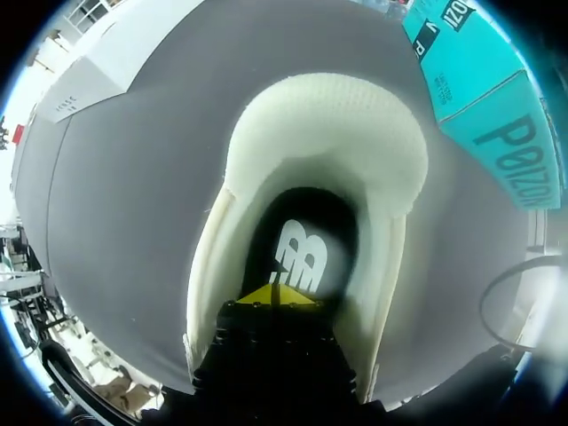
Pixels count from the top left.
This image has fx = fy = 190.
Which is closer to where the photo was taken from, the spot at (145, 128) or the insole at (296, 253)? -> insole at (296, 253)
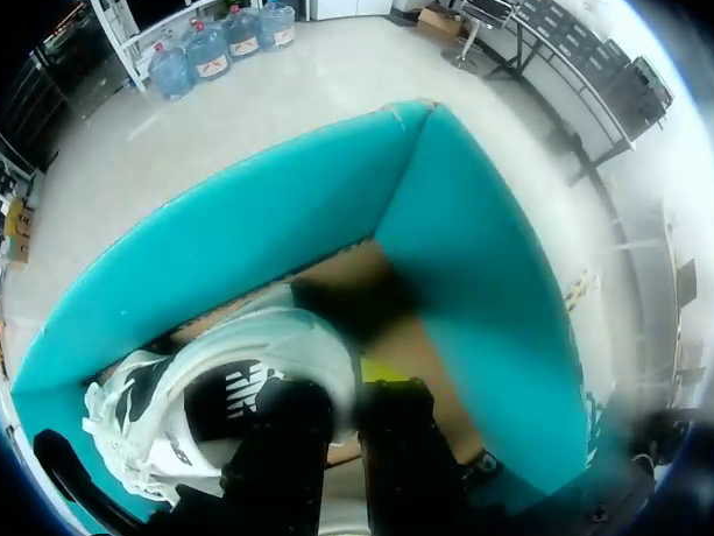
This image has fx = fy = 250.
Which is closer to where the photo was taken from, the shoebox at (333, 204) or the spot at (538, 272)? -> spot at (538, 272)
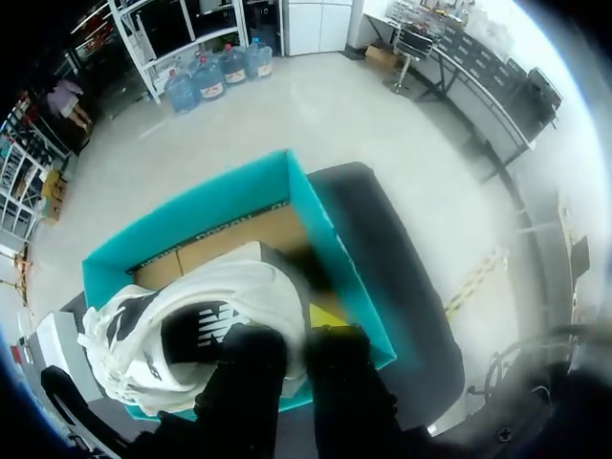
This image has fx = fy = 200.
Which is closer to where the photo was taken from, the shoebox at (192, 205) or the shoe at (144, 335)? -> shoe
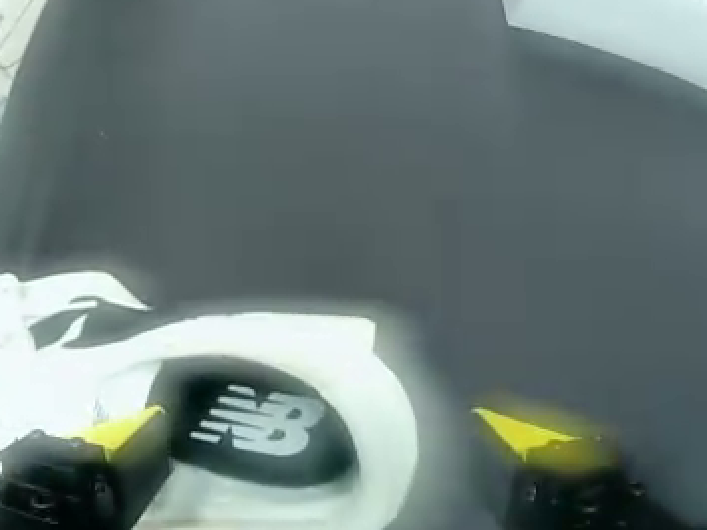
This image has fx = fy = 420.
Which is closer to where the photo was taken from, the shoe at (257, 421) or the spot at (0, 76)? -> shoe at (257, 421)
